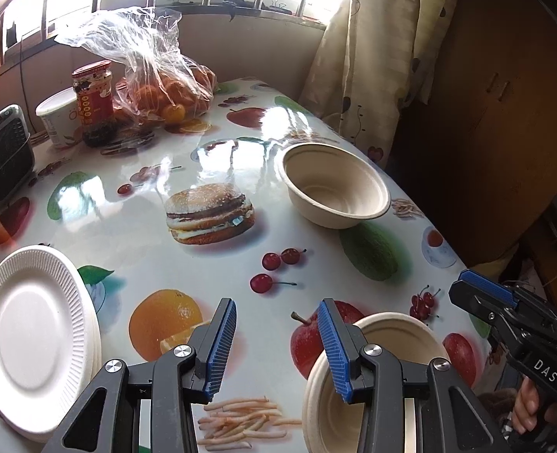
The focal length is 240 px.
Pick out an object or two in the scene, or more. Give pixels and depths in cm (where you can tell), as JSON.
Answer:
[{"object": "tabletop", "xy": [215, 271], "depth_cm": 20.3}, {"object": "plates", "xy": [32, 337]}]

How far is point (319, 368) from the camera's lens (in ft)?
0.38

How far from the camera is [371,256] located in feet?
0.83

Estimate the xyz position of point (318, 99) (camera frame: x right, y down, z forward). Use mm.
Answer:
(127, -406, 675)

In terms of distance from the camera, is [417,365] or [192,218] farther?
[192,218]

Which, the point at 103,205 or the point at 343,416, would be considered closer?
the point at 343,416

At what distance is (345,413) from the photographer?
136 mm

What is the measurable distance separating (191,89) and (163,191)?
20.9cm

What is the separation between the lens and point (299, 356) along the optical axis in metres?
0.17

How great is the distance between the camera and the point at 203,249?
0.706ft

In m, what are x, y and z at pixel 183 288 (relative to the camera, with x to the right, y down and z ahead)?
(-0.081, 0.052, 0.186)

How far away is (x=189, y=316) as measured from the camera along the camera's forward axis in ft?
0.56

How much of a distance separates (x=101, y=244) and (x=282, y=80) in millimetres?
681

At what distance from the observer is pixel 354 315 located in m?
0.20

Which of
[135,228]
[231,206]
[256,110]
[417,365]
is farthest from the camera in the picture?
[256,110]

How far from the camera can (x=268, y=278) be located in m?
0.21

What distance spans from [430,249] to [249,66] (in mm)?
629

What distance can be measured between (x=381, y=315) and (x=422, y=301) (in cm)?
12.1
